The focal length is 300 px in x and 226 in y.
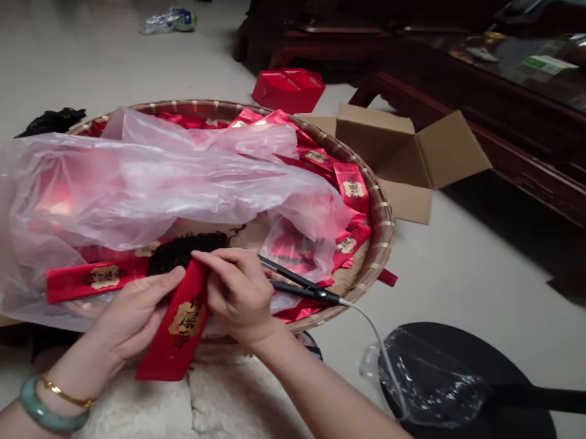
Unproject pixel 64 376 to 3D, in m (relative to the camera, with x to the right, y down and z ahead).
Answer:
(-0.195, 0.184, 0.231)

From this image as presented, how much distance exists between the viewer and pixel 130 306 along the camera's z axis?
0.261 meters

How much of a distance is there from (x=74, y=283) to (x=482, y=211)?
1.504 m

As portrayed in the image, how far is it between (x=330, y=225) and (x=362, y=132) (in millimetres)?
809

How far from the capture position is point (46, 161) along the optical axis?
0.830 ft

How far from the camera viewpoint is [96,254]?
409 mm

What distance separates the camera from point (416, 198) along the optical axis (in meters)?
0.970

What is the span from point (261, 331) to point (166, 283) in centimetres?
11.2

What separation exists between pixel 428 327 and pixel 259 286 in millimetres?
871

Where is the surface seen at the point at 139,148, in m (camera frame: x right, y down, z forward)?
(-0.163, -0.102, 0.286)

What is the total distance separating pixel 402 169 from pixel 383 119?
0.935 feet

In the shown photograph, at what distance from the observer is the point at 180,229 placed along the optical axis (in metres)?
0.469

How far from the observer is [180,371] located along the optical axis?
0.290m

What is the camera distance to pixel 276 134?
56.0cm

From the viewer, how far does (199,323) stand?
0.301 metres

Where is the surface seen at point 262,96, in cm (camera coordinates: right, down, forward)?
(-15.4, -88.7, 157.2)

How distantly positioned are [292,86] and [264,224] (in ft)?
4.553

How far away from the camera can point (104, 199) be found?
346 millimetres
